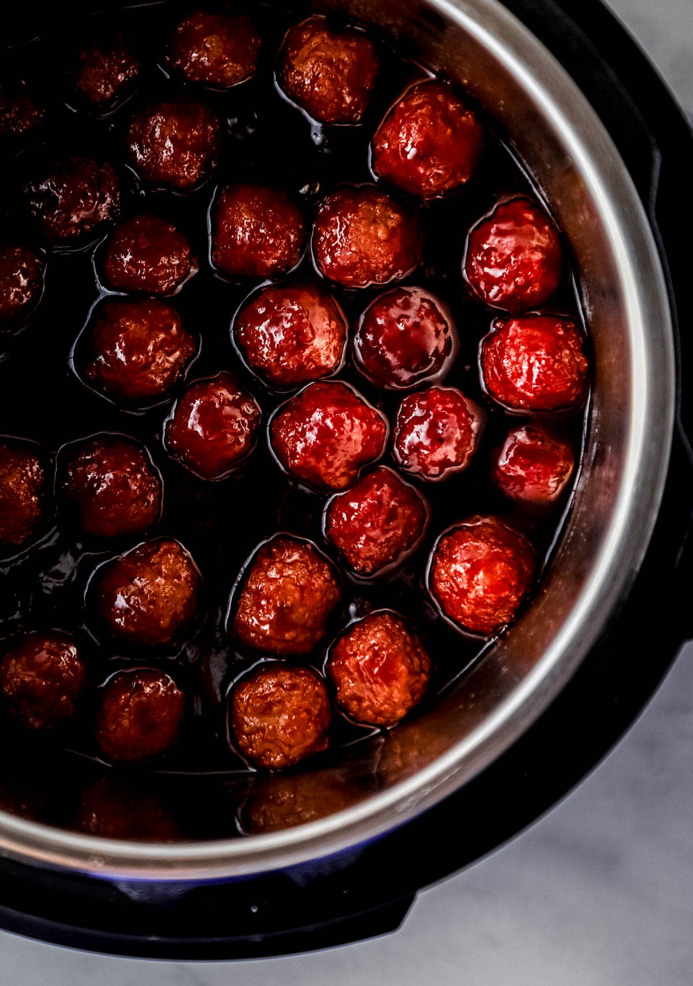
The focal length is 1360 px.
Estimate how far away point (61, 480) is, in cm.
33.5
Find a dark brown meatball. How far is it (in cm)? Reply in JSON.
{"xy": [148, 592], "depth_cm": 32.7}
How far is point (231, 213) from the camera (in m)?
0.330
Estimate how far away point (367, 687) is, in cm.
32.6
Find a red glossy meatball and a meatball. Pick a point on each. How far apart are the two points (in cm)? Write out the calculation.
Red glossy meatball: at (481, 574), depth: about 32.2 cm
Meatball: at (285, 598), depth: about 32.6 cm
Difference in the image plane: about 4.7 cm
Depth difference = 32.6 - 32.2 = 0.4 cm
Straight-line distance = sqrt(difference in the image plane^2 + depth difference^2) = sqrt(4.7^2 + 0.4^2) = 4.7 cm
